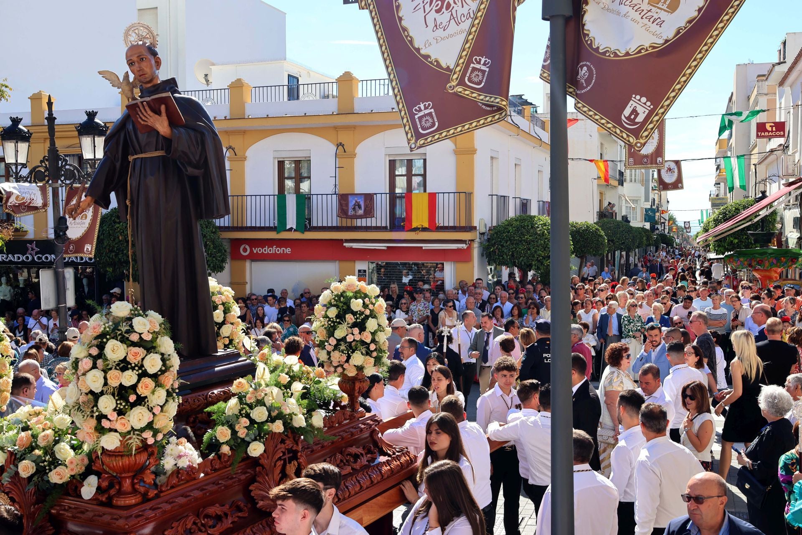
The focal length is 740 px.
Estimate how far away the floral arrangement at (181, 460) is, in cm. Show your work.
Edge pixels: (156, 481), (201, 458)
True size ~ 28.5 cm
Apparent size = sqrt((201 - 156)**2 + (481 - 458)**2) = 51 px
Depth = focal length * true size / apparent size = 740 * 28.5 / 51 = 413.5 cm
